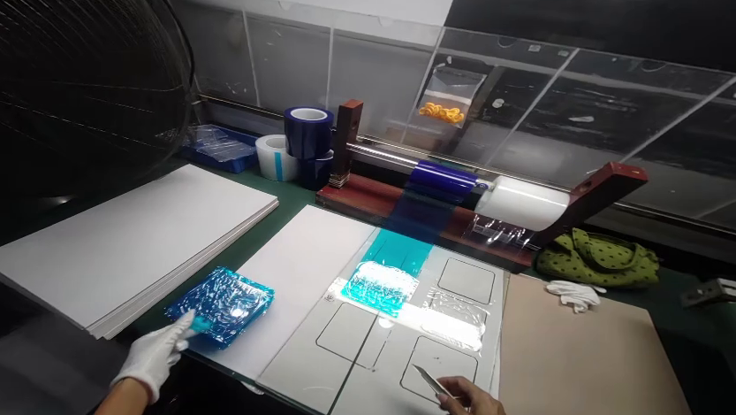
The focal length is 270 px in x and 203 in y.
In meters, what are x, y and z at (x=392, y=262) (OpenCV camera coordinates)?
(0.055, 0.173, 0.644)

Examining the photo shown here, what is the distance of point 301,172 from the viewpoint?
802mm

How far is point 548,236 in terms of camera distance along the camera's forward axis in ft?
2.070

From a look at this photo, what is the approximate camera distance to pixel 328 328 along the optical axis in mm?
490

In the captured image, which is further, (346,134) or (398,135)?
(398,135)

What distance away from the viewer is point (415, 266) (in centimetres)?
64.5

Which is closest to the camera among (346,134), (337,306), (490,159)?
(337,306)

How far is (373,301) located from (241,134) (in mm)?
780

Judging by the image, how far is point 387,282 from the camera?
580 millimetres

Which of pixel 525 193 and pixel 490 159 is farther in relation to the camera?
pixel 490 159

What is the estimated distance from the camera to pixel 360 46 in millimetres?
597

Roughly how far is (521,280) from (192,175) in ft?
2.983

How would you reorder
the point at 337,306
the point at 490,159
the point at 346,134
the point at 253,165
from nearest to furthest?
1. the point at 337,306
2. the point at 346,134
3. the point at 490,159
4. the point at 253,165

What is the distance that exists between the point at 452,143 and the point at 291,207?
0.457 metres

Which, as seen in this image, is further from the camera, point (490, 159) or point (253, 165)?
point (253, 165)

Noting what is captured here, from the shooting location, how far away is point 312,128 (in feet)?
2.260

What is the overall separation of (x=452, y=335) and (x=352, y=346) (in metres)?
0.198

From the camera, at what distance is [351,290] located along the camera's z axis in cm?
55.3

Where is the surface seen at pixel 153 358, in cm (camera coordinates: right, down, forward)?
(-26.6, 24.7, 29.8)

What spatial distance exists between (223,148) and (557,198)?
34.47 inches

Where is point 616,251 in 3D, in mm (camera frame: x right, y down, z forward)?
(623, 151, 739)

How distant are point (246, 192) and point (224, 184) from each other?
2.62 inches

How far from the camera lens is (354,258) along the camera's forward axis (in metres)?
0.630
